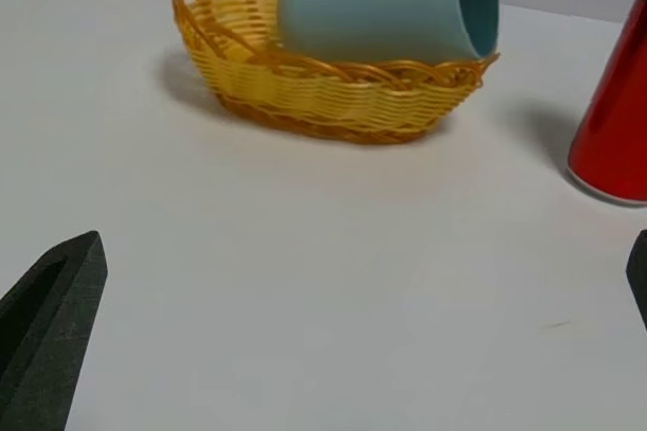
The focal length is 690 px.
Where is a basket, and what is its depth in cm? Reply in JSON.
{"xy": [381, 102], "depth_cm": 34.5}
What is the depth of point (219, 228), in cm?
31.2
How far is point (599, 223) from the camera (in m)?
0.353
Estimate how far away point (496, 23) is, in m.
0.368
